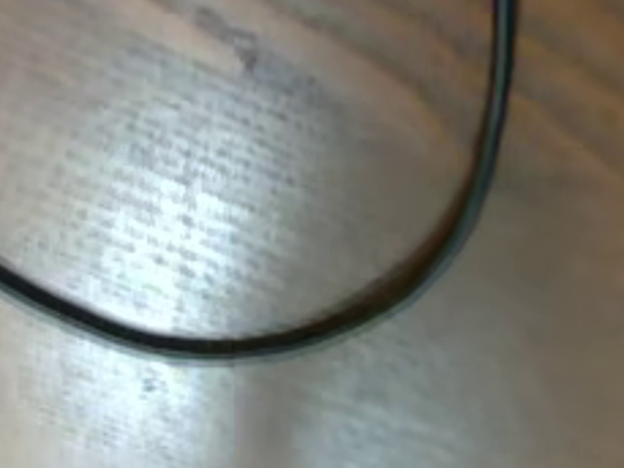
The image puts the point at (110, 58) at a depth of 20.0 cm.
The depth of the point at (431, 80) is 19.6 cm.
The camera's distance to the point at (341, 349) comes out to 22.7 cm.
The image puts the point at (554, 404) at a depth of 23.0 cm.
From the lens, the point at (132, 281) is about 22.3 cm away.
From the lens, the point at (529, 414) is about 23.2 cm away.
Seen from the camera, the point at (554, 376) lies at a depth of 22.6 cm.
